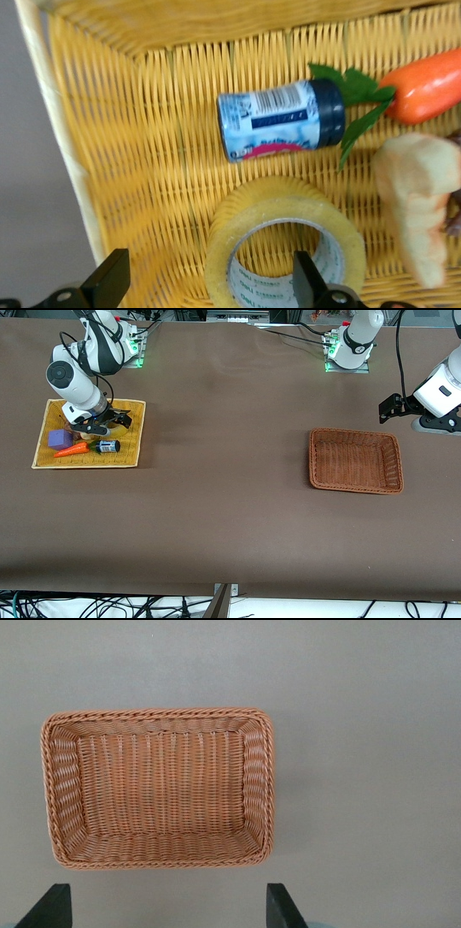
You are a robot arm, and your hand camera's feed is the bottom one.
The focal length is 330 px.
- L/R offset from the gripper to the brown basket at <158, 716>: Left: 4 centimetres.
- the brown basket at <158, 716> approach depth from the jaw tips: 32 centimetres.
